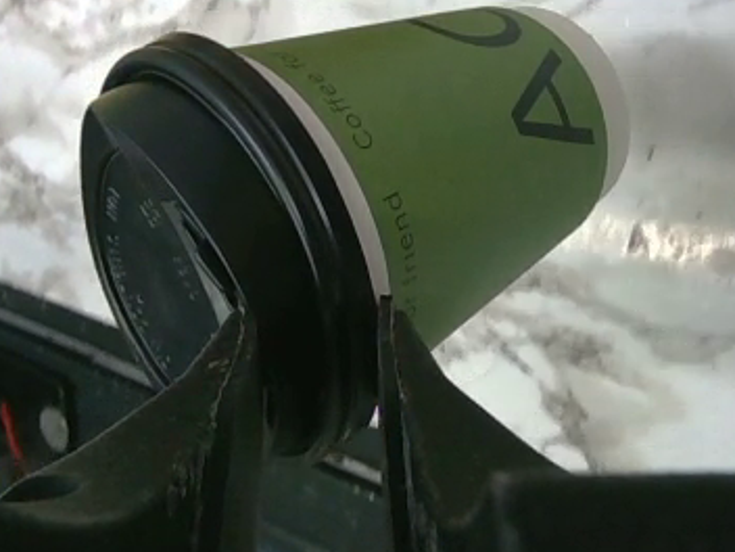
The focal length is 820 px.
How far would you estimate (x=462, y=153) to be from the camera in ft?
0.521

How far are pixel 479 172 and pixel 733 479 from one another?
0.428 feet

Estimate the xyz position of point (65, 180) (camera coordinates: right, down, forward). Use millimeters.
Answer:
(-177, -56, 474)

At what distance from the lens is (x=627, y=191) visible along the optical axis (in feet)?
0.925

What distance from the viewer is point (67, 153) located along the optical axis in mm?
466

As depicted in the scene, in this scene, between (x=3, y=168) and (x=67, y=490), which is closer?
(x=67, y=490)

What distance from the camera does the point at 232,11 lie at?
36.5cm

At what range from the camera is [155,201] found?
147 millimetres

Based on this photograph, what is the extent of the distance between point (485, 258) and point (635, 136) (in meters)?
0.134

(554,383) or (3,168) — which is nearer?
(554,383)

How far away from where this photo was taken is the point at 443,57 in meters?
0.170

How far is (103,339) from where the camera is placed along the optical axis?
1.618ft

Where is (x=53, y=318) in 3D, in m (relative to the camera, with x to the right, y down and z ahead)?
(-0.200, 0.027, 0.520)

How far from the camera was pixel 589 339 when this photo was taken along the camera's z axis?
0.305m

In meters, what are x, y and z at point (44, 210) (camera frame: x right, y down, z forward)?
(-0.197, -0.040, 0.495)

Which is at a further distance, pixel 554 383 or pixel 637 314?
pixel 554 383

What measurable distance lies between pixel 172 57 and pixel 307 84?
24mm

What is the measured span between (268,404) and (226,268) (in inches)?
1.00

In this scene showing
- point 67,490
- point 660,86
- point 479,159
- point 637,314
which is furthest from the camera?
point 637,314

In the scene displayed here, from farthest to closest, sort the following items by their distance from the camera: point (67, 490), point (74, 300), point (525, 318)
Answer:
point (74, 300), point (525, 318), point (67, 490)

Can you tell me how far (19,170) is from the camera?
19.68 inches

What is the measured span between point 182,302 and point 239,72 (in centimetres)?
4.7

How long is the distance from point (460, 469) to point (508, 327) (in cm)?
25.2
